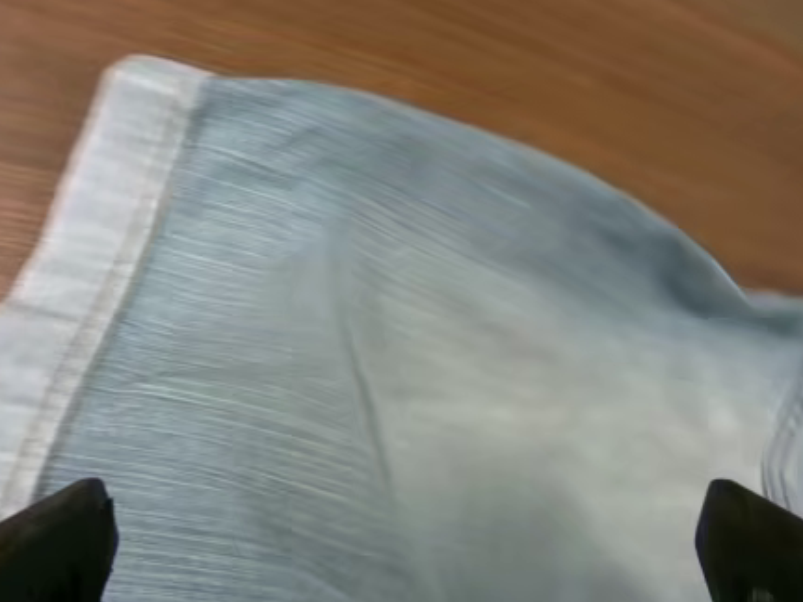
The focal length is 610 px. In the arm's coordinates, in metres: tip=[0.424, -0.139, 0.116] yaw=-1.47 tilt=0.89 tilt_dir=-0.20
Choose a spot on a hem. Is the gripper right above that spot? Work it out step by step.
Hem: pixel (93, 240)
Spot straight below the gripper: (281, 525)
Error right in the picture ≈ -0.076 m
Error up in the picture ≈ 0.093 m
Picture right, in the arm's axes = (cos(yaw), sin(yaw)) = (cos(-1.47), sin(-1.47)) = (0.101, -0.995)
Picture up, in the arm's axes = (-sin(yaw), cos(yaw)) = (0.995, 0.101)
Move = error right · picture right + error up · picture up = -0.076 · (0.101, -0.995) + 0.093 · (0.995, 0.101) = (0.085, 0.085) m
New position = tip + move = (0.424, -0.139) + (0.085, 0.085) = (0.509, -0.054) m
Length of the move = √(0.085² + 0.085²) = 0.120 m
Lined up (within 0.02 m)? 0.120 ≥ 0.02, so no
